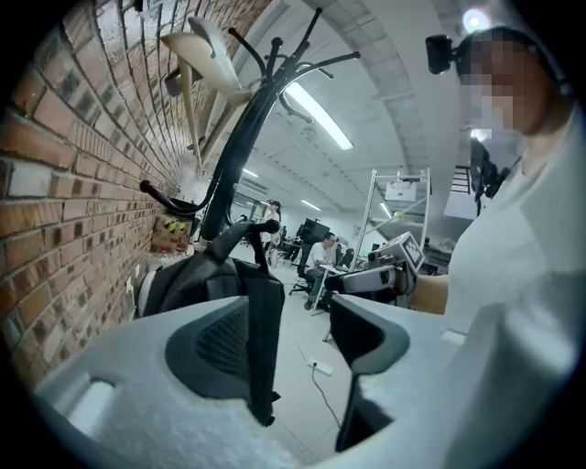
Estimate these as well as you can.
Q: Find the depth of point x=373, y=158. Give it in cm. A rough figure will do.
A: 227 cm
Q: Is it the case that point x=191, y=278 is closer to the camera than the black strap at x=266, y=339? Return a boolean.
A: True
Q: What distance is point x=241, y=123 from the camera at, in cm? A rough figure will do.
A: 23 cm
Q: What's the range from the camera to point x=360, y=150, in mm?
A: 2235 mm
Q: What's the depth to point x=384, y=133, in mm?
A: 1608 mm
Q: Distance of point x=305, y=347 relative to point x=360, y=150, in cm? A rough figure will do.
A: 313 cm
